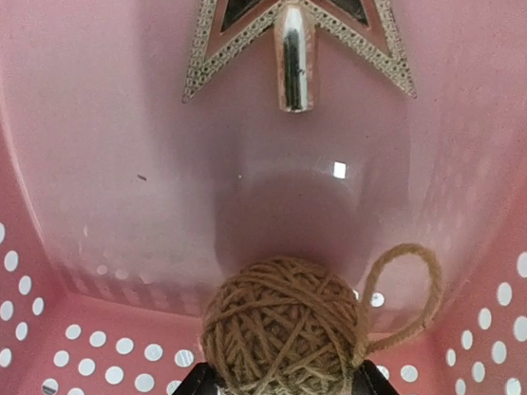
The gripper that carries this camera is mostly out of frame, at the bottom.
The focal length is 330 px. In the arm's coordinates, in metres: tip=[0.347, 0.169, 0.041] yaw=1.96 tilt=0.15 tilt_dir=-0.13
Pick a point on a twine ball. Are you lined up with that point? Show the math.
Twine ball: pixel (279, 348)
Going straight down, the gripper lands at: (284, 378)
Offset right in the picture ~ -0.002 m
Offset up in the picture ~ 0.015 m
Picture right, in the arm's axes = (cos(yaw), sin(yaw)) = (cos(1.96), sin(1.96)) = (-0.379, 0.925)
Picture up, in the arm's axes = (-sin(yaw), cos(yaw)) = (-0.925, -0.379)
Move = offset right * picture right + offset up * picture up = -0.002 * (-0.379, 0.925) + 0.015 * (-0.925, -0.379) = (-0.013, -0.008) m
Target = tip + move = (0.347, 0.169) + (-0.013, -0.008) = (0.334, 0.161) m
Distance to move = sqrt((-0.013)**2 + (-0.008)**2) = 0.015 m
Lined up (within 0.02 m)? 0.015 < 0.02, so yes
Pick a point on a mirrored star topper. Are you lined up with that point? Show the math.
Mirrored star topper: pixel (298, 32)
Going straight down, the gripper lands at: (284, 378)
Offset right in the picture ~ 0.002 m
Offset up in the picture ~ 0.092 m
Picture right, in the arm's axes = (cos(yaw), sin(yaw)) = (cos(1.96), sin(1.96)) = (-0.379, 0.925)
Picture up, in the arm's axes = (-sin(yaw), cos(yaw)) = (-0.925, -0.379)
Move = offset right * picture right + offset up * picture up = 0.002 * (-0.379, 0.925) + 0.092 * (-0.925, -0.379) = (-0.086, -0.033) m
Target = tip + move = (0.347, 0.169) + (-0.086, -0.033) = (0.261, 0.136) m
Distance to move = sqrt((-0.086)**2 + (-0.033)**2) = 0.092 m
Lined up (within 0.02 m)? 0.092 >= 0.02, so no
